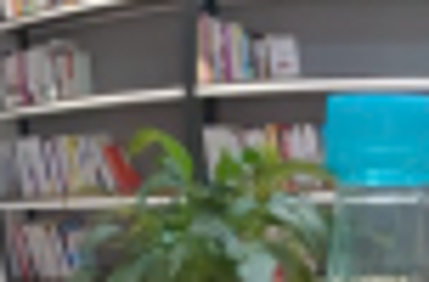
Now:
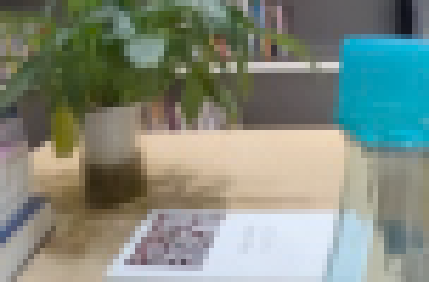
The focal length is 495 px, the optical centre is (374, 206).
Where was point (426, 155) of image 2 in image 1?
moved
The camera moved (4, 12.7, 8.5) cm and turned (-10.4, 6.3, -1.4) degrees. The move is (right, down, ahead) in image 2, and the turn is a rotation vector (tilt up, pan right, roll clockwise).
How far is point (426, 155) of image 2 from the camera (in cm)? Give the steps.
Match in image 1: it moved, so can't triangulate
Depth by eye ≈ 10.1 cm
